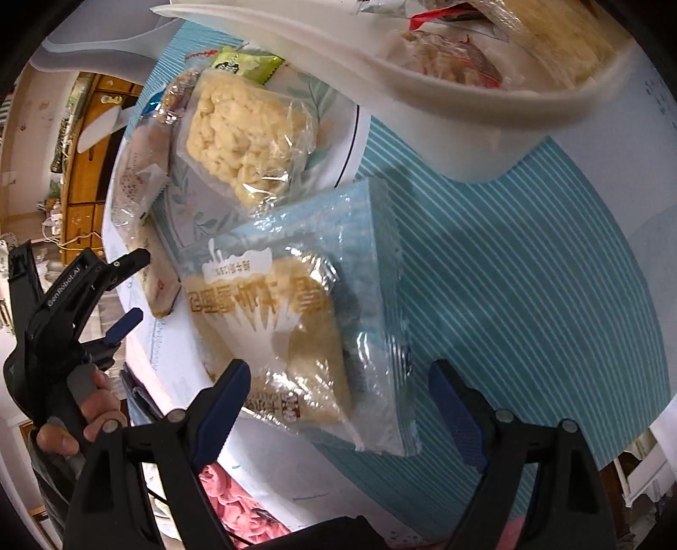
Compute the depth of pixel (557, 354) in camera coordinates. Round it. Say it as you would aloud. three inches
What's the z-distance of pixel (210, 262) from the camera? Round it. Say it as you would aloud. five inches
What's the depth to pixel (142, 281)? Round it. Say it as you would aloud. eight inches
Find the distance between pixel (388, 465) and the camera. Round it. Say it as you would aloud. five inches
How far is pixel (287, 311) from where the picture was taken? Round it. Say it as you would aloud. five inches
